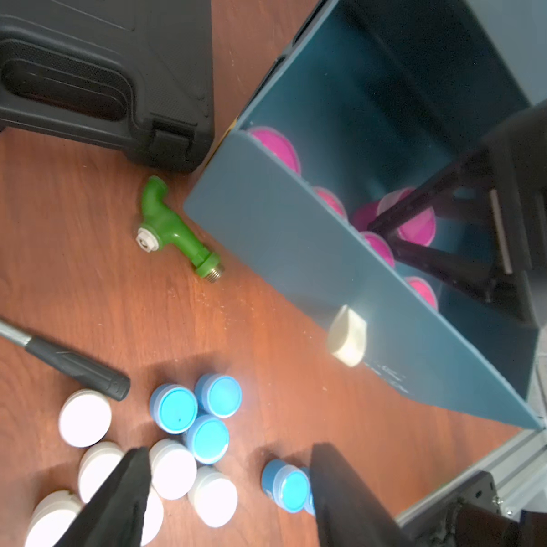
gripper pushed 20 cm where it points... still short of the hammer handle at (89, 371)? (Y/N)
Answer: N
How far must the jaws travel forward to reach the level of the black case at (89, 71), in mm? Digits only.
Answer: 211
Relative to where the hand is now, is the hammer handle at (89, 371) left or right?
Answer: left
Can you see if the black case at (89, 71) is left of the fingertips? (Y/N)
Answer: Y
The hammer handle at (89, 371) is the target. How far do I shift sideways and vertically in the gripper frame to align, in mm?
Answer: left: 113 / down: 79
